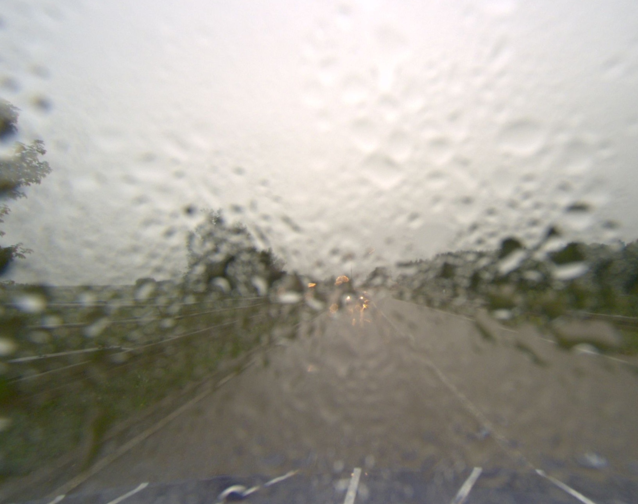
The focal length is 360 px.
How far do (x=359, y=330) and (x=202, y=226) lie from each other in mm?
16719

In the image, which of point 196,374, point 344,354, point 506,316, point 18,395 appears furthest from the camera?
point 506,316

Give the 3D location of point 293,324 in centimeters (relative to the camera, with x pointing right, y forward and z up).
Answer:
(-100, 1469, -301)

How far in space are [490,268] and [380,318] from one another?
15313 millimetres

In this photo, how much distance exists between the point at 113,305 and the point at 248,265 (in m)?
16.0

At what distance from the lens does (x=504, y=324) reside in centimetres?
1289

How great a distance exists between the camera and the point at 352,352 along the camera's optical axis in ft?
29.6

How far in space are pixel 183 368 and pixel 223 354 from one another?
1591 mm

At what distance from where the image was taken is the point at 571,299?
18454mm

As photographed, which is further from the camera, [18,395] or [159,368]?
[159,368]

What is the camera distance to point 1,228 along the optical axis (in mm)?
9998

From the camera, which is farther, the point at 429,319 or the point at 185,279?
the point at 185,279

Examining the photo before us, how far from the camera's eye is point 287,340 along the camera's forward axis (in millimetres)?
11614

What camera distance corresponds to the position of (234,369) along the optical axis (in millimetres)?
7362

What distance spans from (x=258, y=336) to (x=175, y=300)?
16.1 feet

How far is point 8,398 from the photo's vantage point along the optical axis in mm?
3963

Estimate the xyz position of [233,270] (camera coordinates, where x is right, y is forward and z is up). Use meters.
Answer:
(-5.86, 25.86, -1.37)

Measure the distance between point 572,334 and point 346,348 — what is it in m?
6.75

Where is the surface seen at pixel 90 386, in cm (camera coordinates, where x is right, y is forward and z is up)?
(-279, 459, -168)

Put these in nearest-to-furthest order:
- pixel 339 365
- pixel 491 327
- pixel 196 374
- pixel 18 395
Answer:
pixel 18 395
pixel 196 374
pixel 339 365
pixel 491 327

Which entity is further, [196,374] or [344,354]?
[344,354]

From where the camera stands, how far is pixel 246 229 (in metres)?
27.4

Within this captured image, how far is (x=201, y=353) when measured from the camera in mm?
8709
